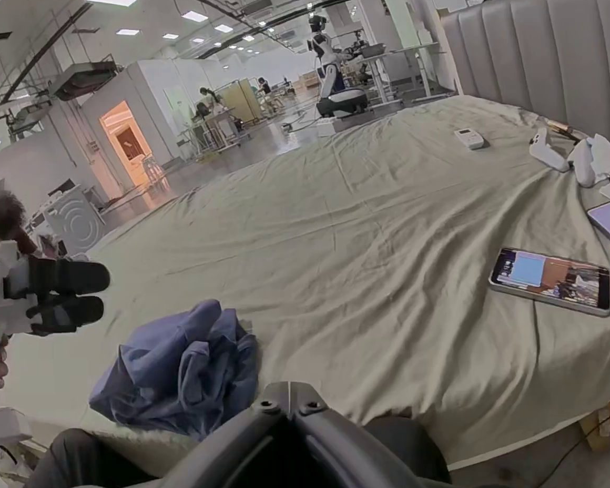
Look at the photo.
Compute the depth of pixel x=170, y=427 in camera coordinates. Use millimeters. 278 mm.
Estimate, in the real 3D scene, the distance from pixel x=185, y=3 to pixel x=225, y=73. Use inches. 88.4 in.
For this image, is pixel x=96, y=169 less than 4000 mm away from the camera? Nope.
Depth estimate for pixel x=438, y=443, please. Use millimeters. 229 mm.
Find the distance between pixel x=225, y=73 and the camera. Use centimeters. 664.2 cm.
